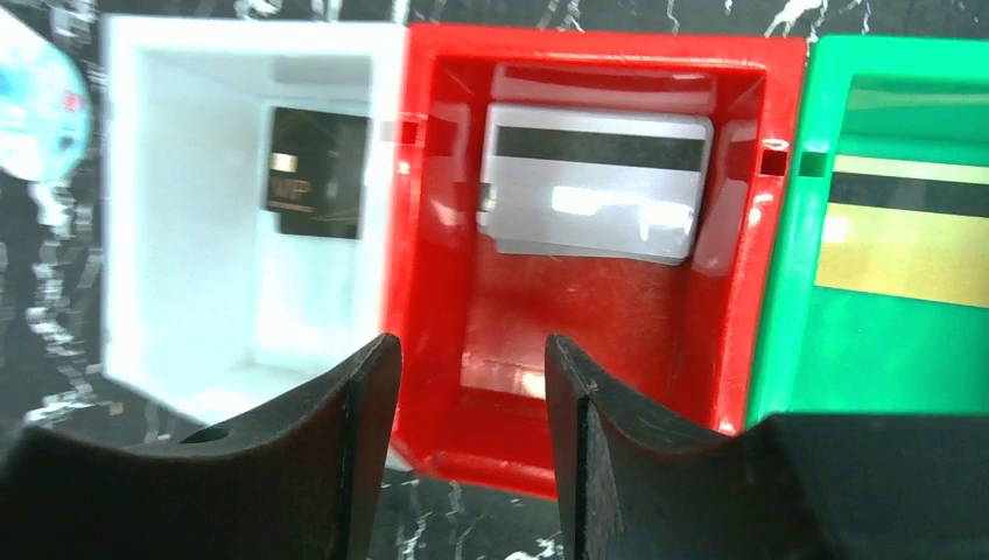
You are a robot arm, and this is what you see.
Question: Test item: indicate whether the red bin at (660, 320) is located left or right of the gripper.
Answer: Right

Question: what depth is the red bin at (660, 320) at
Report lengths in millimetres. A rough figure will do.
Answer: 228 mm

